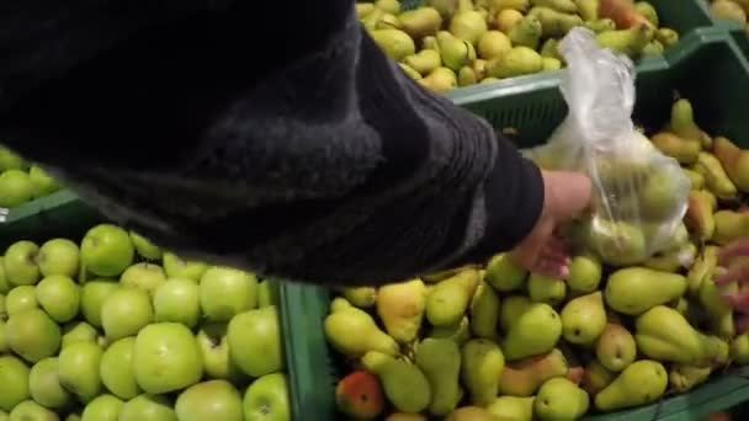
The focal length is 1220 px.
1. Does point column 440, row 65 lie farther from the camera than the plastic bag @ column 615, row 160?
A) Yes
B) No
A)
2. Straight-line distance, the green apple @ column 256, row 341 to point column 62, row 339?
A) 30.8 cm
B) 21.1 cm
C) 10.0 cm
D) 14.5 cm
A)
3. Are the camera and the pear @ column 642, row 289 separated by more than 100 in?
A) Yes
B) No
B)
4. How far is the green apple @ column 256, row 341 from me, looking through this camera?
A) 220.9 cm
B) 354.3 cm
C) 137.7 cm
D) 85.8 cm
C)
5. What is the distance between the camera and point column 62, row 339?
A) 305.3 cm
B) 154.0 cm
B)
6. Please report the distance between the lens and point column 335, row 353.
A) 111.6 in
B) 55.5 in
B)
